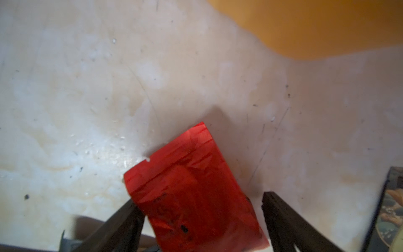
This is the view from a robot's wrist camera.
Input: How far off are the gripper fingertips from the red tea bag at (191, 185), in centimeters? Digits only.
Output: 2.8
